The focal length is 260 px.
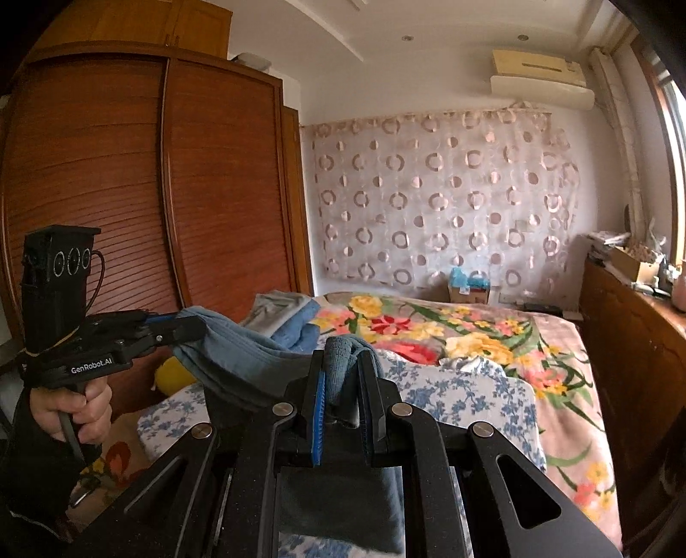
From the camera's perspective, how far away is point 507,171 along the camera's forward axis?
164.4 centimetres

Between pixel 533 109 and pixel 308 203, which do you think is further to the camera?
pixel 308 203

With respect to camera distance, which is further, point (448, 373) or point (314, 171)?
point (314, 171)

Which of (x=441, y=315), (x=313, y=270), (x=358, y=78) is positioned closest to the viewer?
(x=441, y=315)

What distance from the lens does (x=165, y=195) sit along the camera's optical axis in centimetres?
81.7

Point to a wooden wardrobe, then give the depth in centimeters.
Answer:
(129, 193), 69.3 centimeters

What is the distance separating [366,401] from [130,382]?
100.6 centimetres

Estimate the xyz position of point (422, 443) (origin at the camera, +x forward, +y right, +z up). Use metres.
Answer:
(0.062, 0.022, -0.037)

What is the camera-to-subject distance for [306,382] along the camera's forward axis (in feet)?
0.314

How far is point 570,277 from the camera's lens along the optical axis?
1625mm

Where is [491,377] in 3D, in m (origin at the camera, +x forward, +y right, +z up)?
(0.388, 0.254, -0.127)

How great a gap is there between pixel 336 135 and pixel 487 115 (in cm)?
134.1

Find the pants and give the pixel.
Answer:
(257, 356)

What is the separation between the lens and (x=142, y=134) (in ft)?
2.216

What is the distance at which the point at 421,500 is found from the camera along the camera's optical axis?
0.045 m

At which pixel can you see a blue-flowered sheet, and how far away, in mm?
(472, 395), 354 mm

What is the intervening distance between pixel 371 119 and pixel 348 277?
149.5cm

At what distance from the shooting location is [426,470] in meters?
0.053

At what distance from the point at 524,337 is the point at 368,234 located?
5.422 feet

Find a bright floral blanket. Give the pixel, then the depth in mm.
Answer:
(450, 331), 1115 mm

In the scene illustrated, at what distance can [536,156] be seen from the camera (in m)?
1.474
